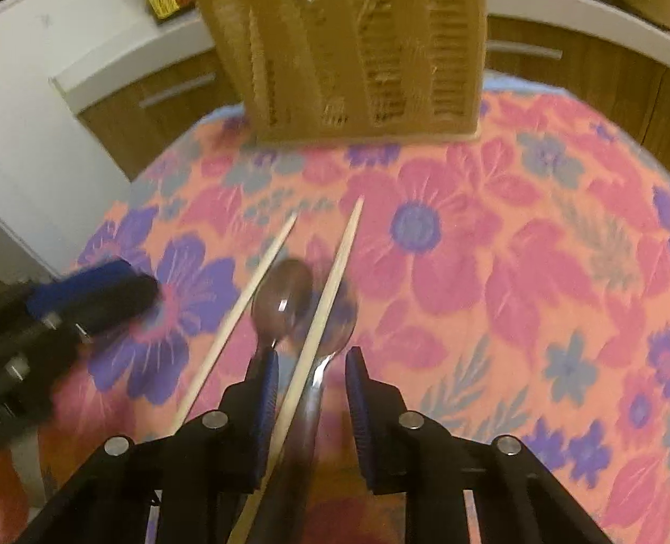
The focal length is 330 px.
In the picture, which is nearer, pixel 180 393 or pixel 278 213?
pixel 180 393

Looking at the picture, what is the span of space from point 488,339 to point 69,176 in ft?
2.065

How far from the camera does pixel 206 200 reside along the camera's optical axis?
23.4 cm

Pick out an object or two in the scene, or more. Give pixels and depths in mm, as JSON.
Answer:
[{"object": "tan slotted utensil holder", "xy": [351, 44], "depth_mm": 167}, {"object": "floral cloth", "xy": [528, 280], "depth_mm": 155}]

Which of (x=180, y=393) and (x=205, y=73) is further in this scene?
(x=205, y=73)

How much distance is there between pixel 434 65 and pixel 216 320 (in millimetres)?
210

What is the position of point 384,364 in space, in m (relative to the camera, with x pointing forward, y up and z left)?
(0.147, -0.043, -0.023)

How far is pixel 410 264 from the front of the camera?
0.568 ft

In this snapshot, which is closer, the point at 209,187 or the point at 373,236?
the point at 373,236

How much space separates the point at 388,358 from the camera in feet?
0.487

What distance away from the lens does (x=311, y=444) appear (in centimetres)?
13.2

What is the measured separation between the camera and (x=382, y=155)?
0.225m

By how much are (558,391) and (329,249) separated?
14.8 centimetres

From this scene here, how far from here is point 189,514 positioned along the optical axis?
44mm

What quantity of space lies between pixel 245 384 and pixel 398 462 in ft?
0.170

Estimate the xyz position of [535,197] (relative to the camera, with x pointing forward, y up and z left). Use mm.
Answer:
(183, 50, -134)

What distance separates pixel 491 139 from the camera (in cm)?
21.9

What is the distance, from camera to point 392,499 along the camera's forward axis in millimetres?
113
